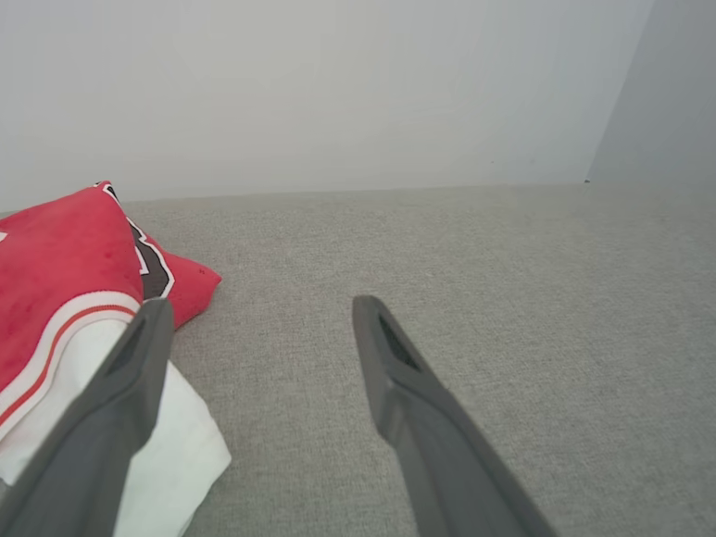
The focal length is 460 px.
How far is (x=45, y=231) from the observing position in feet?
0.74

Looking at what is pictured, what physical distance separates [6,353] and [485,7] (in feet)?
1.95

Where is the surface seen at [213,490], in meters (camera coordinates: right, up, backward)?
(-0.062, -0.096, -0.194)

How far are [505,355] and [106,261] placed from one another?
21.6 cm

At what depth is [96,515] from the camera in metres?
0.06

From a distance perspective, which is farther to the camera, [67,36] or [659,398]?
[67,36]

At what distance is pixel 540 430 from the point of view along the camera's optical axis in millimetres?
238

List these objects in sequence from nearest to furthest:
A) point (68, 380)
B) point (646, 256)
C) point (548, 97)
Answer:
point (68, 380), point (646, 256), point (548, 97)

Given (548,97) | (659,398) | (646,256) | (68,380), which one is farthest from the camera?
(548,97)

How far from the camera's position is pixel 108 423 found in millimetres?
69

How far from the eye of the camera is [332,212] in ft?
1.28

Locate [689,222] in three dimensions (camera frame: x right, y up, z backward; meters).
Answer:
(0.265, 0.038, -0.415)

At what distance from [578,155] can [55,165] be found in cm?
71.4

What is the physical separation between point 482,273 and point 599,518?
0.16 meters

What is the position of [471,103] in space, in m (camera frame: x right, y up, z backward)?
(0.145, 0.215, -0.613)

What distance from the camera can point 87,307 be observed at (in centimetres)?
18.3

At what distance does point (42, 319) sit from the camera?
18.5cm

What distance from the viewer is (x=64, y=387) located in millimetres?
173

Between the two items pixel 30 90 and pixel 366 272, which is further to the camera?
pixel 30 90

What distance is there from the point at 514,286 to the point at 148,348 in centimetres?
27.6

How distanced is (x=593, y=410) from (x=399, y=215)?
7.83 inches

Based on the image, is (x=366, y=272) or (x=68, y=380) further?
(x=366, y=272)

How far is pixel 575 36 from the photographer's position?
0.61 m
